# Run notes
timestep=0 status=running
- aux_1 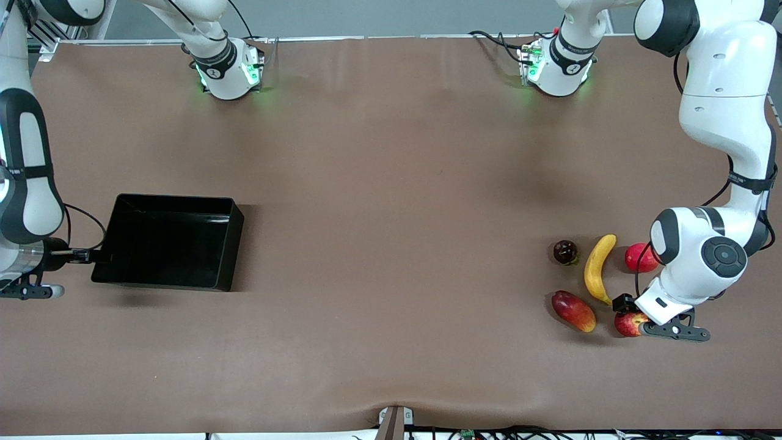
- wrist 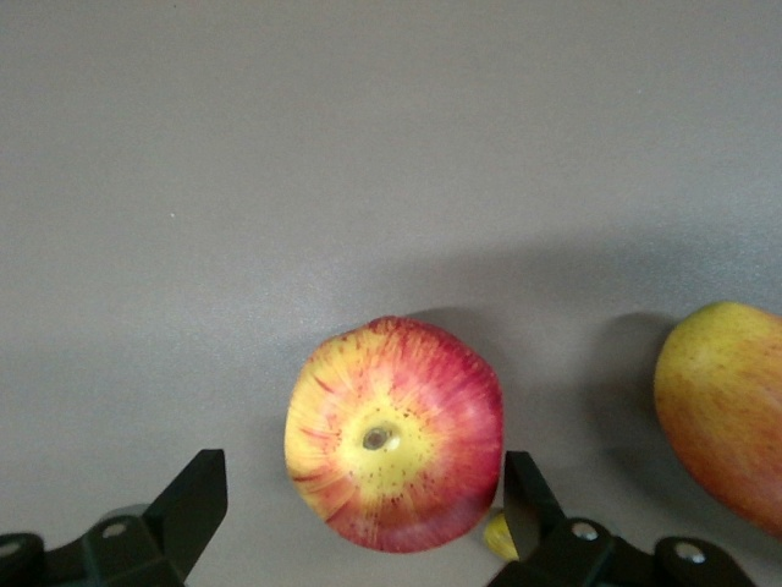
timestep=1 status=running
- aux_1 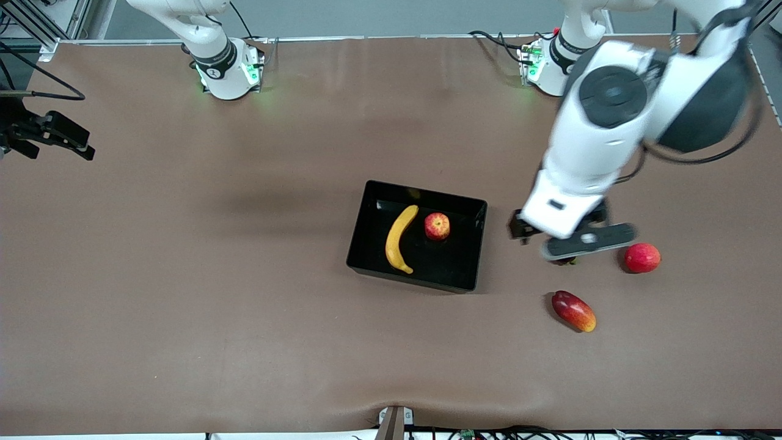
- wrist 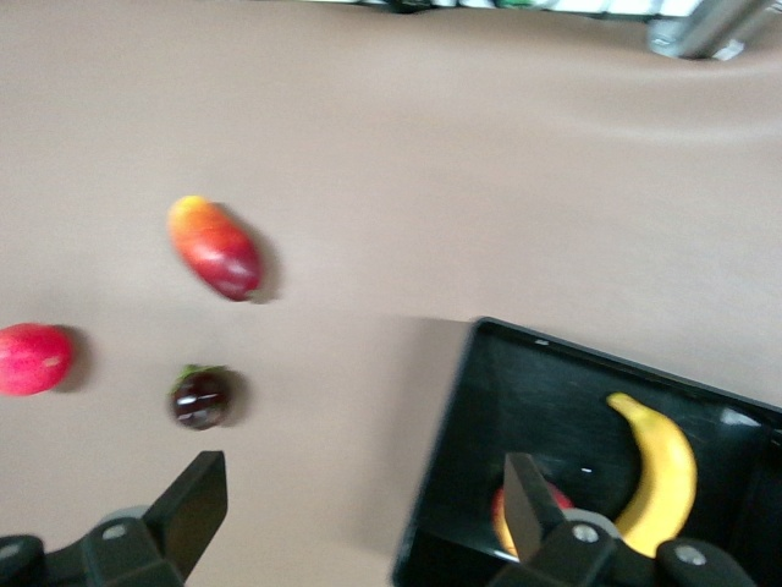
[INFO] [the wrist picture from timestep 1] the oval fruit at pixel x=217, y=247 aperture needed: 2.5 in
